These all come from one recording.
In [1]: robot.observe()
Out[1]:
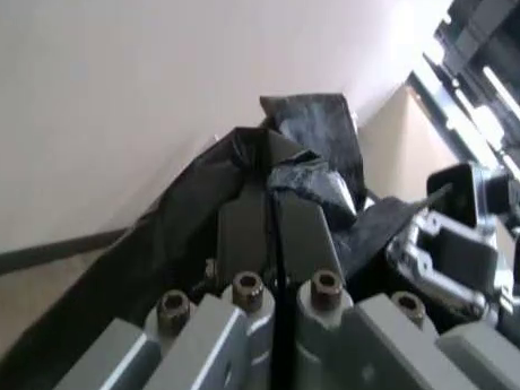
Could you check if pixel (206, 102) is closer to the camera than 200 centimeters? yes
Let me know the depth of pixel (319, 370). Roughly 9.1 centimeters.
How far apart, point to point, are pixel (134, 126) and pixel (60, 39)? It comes to 28.9 centimeters.
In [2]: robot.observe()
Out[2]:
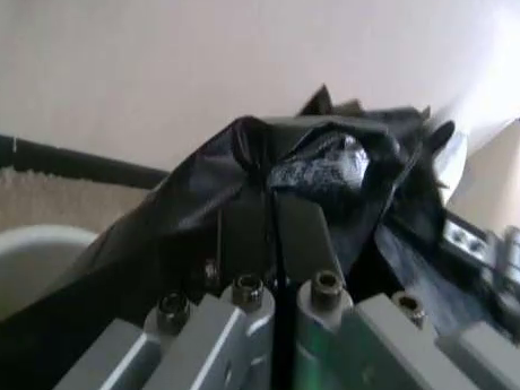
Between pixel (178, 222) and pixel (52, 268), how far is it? It's about 17.9 centimeters.
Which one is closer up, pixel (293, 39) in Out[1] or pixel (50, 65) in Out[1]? It looks like pixel (50, 65) in Out[1] is nearer.
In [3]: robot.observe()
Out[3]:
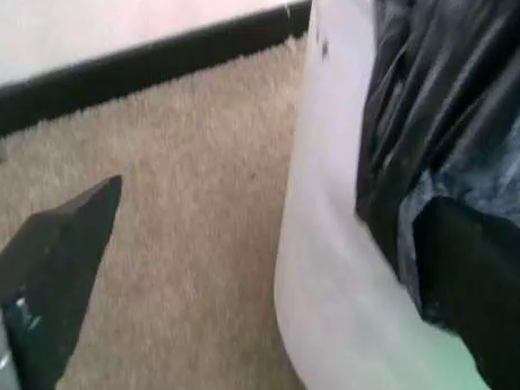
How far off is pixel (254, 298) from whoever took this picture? The depth is 37.5 centimeters.
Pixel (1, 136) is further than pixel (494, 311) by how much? It's 33.0 centimeters farther away.
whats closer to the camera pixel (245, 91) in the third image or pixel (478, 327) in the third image pixel (478, 327) in the third image
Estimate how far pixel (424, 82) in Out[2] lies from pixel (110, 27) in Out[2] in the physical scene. Around 128.0 centimeters.
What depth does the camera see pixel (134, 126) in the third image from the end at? Its depth is about 73.9 centimeters.
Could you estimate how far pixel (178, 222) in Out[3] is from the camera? I'd say 40.9 centimeters.
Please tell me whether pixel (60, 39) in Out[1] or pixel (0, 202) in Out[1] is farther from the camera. Pixel (0, 202) in Out[1], by depth.
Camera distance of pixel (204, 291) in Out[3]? About 37.2 centimeters from the camera.
